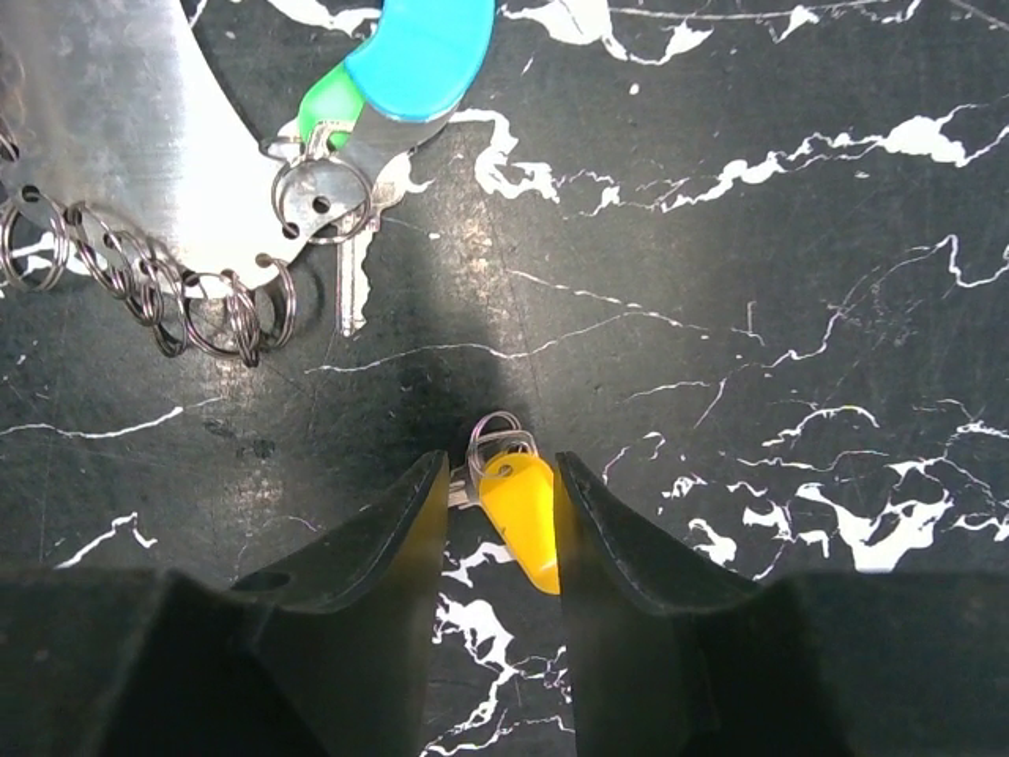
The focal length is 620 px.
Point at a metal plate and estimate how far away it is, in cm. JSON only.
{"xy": [117, 114], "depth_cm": 14.2}
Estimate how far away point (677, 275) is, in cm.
17.6
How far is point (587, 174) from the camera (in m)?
0.166
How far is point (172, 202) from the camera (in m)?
0.145
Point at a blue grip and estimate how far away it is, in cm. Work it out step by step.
Location: (415, 70)
Edge pixels: (346, 60), (481, 60)
Span in pixels = 481 − 346 = 135 px
Physical span ≈ 3.2 cm
Depth = focal length × physical span / span in pixels = 620 × 3.2 / 135 = 14.7 cm
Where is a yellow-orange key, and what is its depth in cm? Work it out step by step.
Location: (516, 484)
Edge pixels: (513, 452), (520, 567)
Span in pixels = √((520 − 513)² + (567 − 452)²) = 115 px
Physical span ≈ 3.4 cm
Depth = focal length × physical span / span in pixels = 620 × 3.4 / 115 = 18.3 cm
